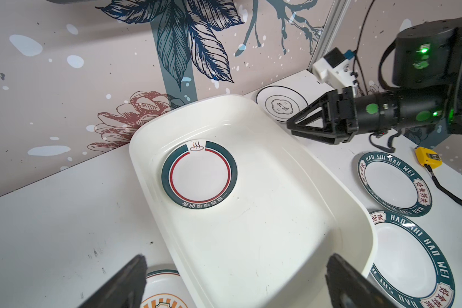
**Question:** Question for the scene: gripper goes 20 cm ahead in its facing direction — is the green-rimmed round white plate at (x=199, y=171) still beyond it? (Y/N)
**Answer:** Y

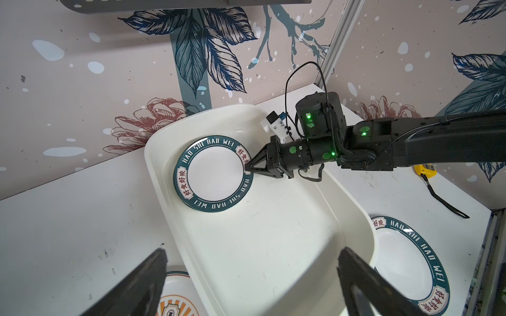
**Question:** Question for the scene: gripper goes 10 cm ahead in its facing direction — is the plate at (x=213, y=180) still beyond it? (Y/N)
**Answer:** Y

